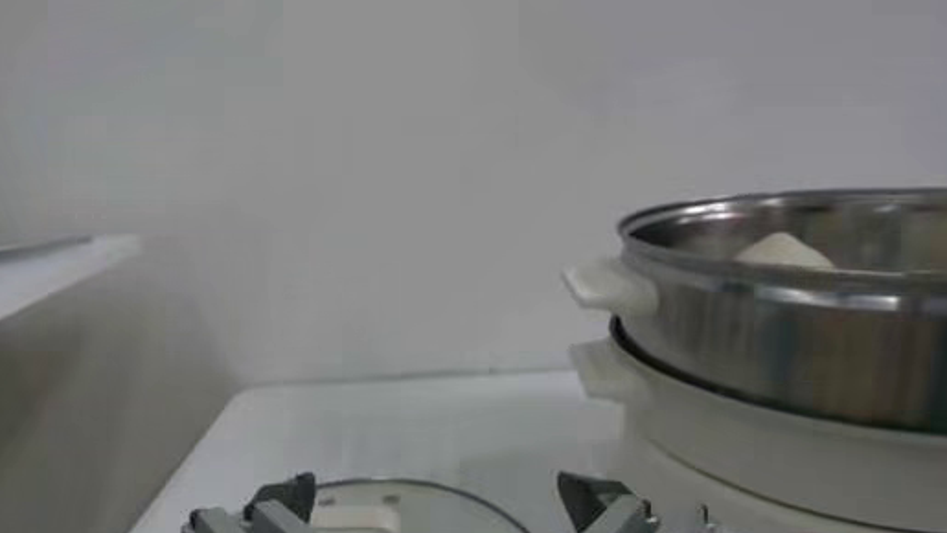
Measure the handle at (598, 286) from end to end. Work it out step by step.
Actual span ≈ 5.2 cm
Edge pixels: (567, 286), (653, 286)
Span in the image = 653 - 567 = 86 px
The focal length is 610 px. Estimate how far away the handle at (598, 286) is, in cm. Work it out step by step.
Depth = focal length · actual span / span in the image = 610 · 5.2 / 86 = 36.9 cm
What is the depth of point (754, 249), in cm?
44.5
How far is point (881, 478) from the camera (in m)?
0.28
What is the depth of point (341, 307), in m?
0.73
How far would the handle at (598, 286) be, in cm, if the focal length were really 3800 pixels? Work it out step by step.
Depth = focal length · actual span / span in the image = 3800 · 5.2 / 86 = 229.8 cm
